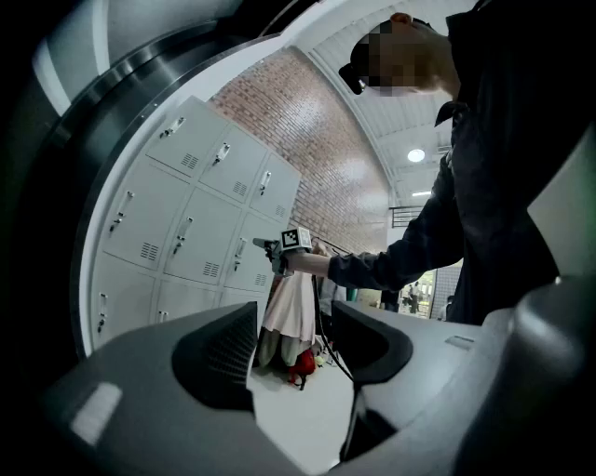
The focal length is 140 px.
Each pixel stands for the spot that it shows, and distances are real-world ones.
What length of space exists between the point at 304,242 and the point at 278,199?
574 mm

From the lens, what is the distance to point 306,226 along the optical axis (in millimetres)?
1770

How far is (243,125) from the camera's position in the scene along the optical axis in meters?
1.15

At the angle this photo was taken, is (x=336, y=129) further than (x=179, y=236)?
Yes

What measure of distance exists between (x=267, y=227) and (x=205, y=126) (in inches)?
27.15

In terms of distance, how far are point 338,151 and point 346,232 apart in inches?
64.70

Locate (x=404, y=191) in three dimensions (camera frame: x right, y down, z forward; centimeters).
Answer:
(524.9, -223.8, 581.8)

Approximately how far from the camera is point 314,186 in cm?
190.8

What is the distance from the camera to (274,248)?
44.2 centimetres

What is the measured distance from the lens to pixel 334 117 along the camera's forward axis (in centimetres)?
254.3

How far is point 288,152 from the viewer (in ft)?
5.18

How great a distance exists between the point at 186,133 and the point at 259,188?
19.98 inches

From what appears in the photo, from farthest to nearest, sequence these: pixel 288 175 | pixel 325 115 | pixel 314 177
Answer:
pixel 325 115 > pixel 314 177 > pixel 288 175

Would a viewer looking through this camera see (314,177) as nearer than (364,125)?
Yes

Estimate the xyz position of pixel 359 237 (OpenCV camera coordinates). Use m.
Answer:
(1.371, 0.032, 2.988)

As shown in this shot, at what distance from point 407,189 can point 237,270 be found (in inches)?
311.27

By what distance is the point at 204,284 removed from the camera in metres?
0.58

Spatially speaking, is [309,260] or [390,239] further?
[390,239]

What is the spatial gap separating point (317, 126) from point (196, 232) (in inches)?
98.59

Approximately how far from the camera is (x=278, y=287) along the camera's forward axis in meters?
1.23

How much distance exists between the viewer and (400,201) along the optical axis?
6.06 m

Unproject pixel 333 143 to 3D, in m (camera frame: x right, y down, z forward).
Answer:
(0.686, -1.803, 2.400)

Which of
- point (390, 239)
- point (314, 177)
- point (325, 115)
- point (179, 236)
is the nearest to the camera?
point (179, 236)
